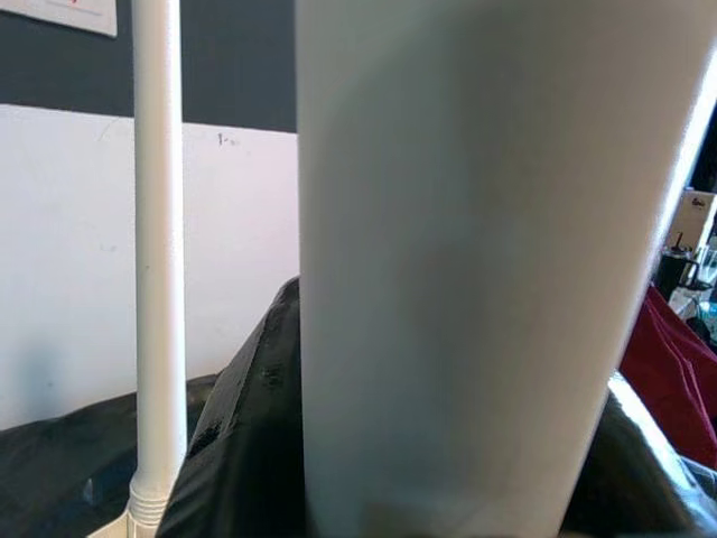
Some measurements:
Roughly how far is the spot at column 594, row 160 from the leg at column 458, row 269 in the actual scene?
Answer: 1.8 cm
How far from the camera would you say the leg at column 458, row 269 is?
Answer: 5.2 cm
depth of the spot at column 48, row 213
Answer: 45.8 cm
